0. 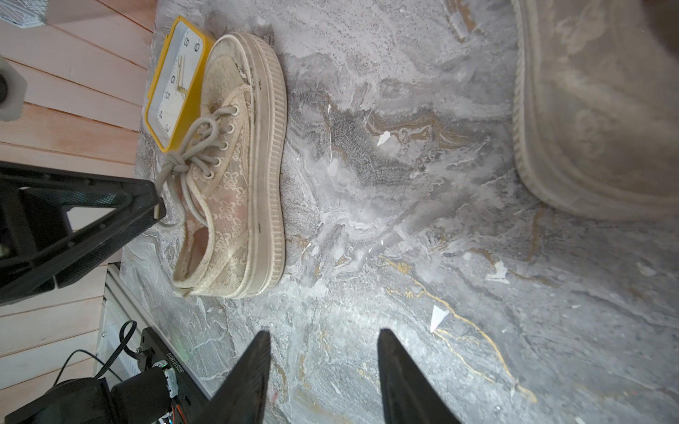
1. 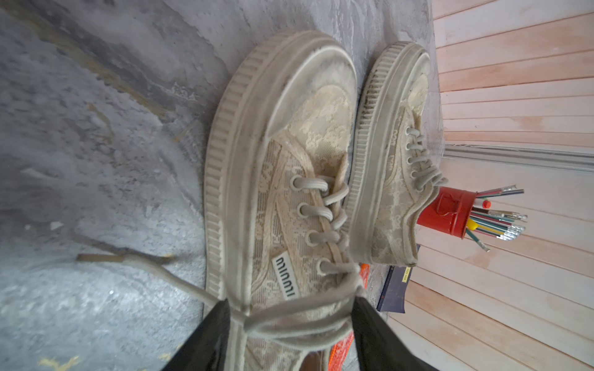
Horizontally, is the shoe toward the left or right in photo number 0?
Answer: Left
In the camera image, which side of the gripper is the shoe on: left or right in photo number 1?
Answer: Right
